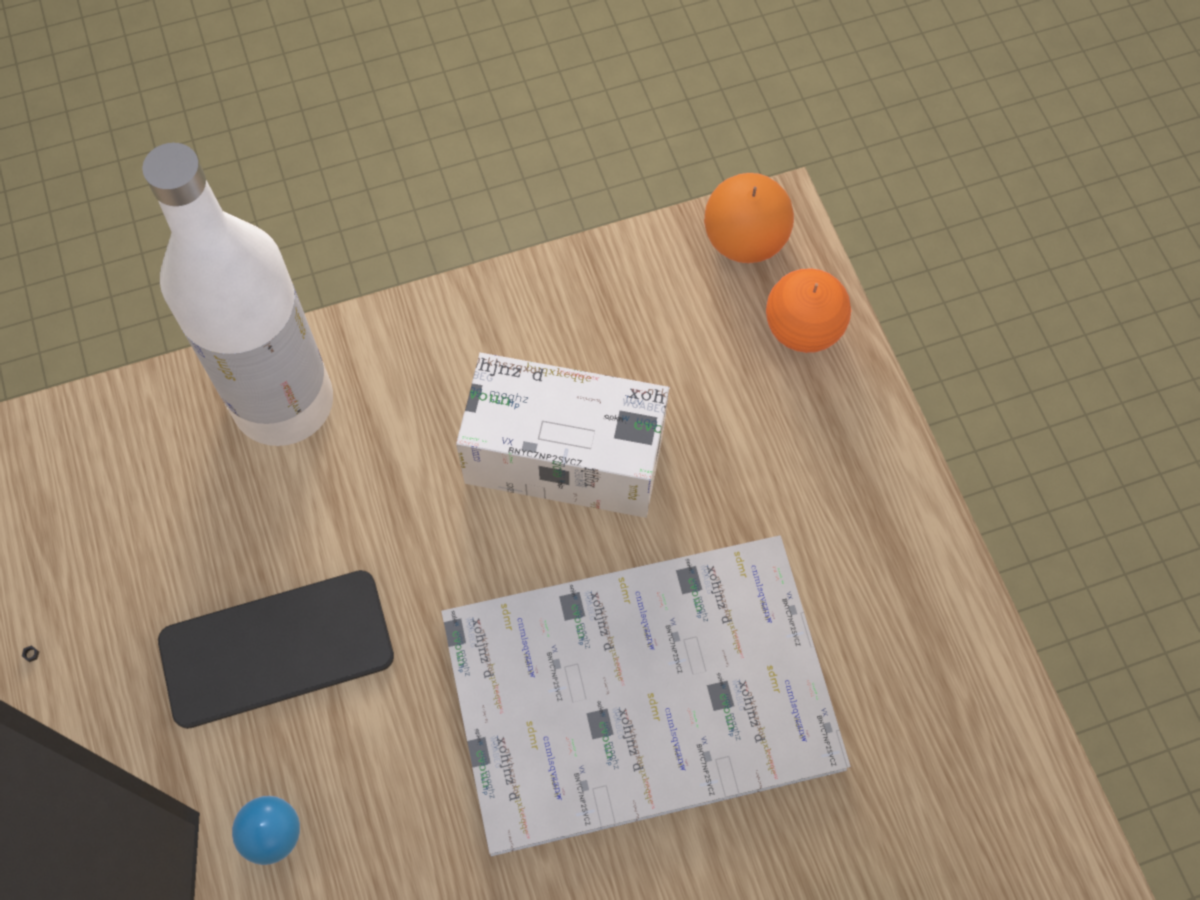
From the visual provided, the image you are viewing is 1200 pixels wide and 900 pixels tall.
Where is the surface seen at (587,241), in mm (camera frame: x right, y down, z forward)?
(-10, -164, 1085)

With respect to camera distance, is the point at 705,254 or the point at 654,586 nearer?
the point at 654,586

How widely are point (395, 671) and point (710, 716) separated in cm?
21.8

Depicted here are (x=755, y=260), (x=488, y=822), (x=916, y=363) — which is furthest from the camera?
(x=916, y=363)

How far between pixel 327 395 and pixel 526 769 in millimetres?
308

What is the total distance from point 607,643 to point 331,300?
3.529 feet

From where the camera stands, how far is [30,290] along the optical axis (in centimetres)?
189.7

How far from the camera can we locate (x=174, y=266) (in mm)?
822

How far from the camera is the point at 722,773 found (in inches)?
35.89

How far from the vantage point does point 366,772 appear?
924 millimetres

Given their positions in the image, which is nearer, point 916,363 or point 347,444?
point 347,444

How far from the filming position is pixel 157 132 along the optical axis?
6.560ft

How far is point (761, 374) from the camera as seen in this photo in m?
1.042

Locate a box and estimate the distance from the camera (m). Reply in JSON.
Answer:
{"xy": [562, 434], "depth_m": 0.940}

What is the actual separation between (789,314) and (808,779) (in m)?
0.329

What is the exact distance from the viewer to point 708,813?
36.07 inches

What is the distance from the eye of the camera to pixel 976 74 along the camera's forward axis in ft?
6.740

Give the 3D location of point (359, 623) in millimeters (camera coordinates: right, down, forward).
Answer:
(-166, 120, 955)

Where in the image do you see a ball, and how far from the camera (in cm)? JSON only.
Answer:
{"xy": [266, 830], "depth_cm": 86.8}
